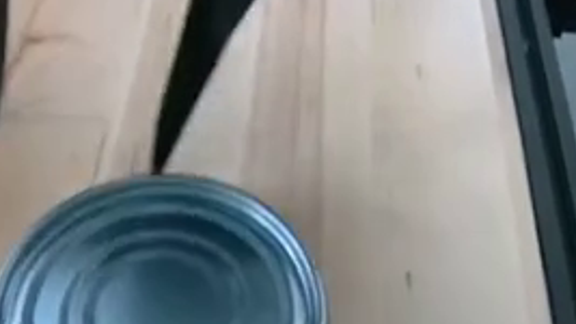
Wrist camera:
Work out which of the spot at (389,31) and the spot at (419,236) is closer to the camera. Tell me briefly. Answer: Should be the spot at (419,236).
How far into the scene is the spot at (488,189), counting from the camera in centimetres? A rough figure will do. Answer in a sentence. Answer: It's roughly 24 centimeters from the lens.
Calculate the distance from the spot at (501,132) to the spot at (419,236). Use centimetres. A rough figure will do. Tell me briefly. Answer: Somewhere around 6 centimeters.
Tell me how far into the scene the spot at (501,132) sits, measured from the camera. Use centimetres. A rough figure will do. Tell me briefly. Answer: 26 centimeters, roughly.
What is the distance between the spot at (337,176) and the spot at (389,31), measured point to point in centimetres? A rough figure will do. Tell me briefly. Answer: Around 8 centimeters.
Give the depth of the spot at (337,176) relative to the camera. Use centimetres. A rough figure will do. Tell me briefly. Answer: Approximately 24 centimeters.
